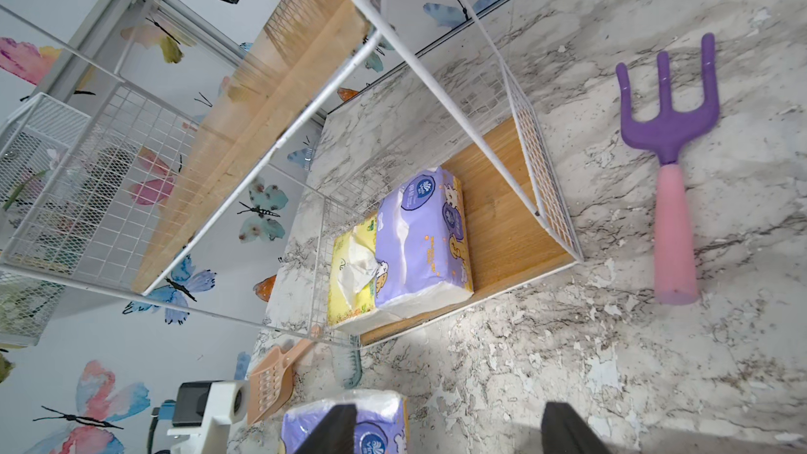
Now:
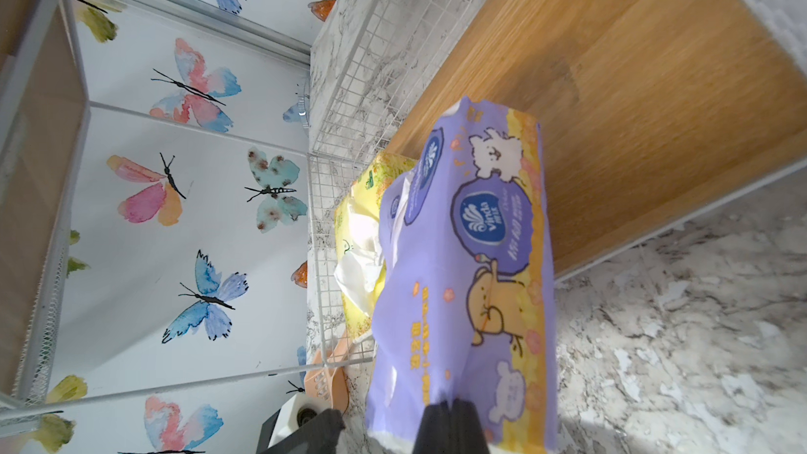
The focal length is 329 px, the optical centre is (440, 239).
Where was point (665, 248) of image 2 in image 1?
[518, 295]
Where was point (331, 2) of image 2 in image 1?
[355, 93]
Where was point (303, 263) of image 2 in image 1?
[270, 278]
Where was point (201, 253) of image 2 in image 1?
hidden
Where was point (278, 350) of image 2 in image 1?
[222, 350]
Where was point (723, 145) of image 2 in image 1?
[542, 252]
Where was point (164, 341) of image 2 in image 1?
[125, 312]
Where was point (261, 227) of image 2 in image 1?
[242, 237]
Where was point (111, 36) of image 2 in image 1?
[176, 60]
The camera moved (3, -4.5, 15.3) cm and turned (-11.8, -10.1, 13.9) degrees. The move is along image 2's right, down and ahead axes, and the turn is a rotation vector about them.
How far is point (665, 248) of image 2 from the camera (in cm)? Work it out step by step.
Match in image 1: (518, 295)
Lens distortion: small
Corrected for the turn = (518, 295) rotated by (11.8, 10.1, -13.9) degrees = (585, 200)
Shift in x = 585 - 665 = -80 px
Pixels from centre = 585 - 440 = 145 px
Depth = (focal length * move right - pixels from centre * move ahead) / shift = (329 * 3 - 145 * 15.3) / (-80) = (987 - 2218.5) / (-80) = -1231.5 / (-80) = 15.4 cm
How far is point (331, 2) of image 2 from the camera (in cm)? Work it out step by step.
Match in image 1: (355, 93)
Lens distortion: small, but non-square pixels can throw off triangulation
Depth by eye: about 58.7 cm
